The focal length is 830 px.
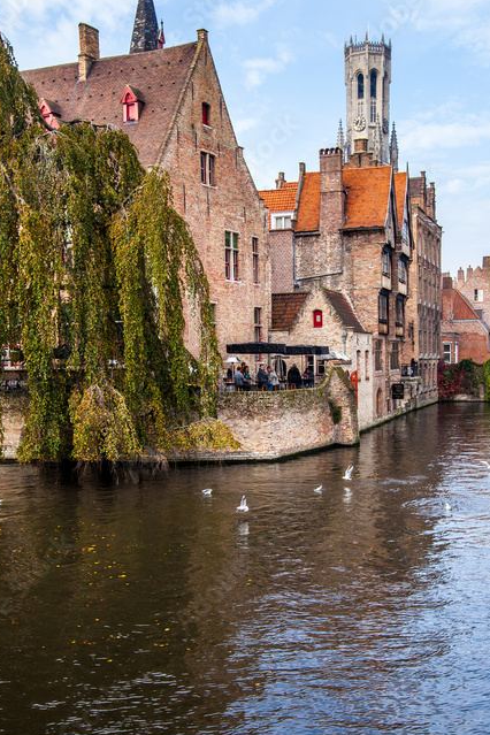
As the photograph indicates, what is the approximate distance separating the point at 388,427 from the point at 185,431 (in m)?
18.2

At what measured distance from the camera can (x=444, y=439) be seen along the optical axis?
34328 mm

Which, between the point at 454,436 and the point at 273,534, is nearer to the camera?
the point at 273,534

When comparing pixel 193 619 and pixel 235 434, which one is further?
pixel 235 434

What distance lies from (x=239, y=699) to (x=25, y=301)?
14.4 m

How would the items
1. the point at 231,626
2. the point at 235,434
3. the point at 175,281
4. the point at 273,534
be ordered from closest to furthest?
1. the point at 231,626
2. the point at 273,534
3. the point at 175,281
4. the point at 235,434

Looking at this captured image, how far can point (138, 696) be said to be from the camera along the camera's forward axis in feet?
29.5

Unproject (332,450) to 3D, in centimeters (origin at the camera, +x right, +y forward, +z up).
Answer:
(324, 3034, -305)

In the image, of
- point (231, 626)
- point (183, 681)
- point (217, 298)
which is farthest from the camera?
point (217, 298)

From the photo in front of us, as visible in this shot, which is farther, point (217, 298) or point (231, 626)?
point (217, 298)

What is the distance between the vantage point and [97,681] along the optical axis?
30.9ft

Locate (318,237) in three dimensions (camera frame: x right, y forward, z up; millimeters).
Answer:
(3668, 41882, 6462)

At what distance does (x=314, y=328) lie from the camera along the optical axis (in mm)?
36440

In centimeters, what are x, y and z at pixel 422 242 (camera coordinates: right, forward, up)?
(1251, 5855, 879)

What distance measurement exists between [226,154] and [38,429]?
55.6 ft

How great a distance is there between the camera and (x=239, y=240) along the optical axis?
1374 inches

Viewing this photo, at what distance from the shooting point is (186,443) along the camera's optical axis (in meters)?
24.7

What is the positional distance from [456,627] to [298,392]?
56.7ft

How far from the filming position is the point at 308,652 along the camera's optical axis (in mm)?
10111

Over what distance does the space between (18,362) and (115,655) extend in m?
14.1

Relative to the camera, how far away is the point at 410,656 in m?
9.93

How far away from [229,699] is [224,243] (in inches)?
1046

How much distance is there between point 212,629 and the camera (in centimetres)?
1102
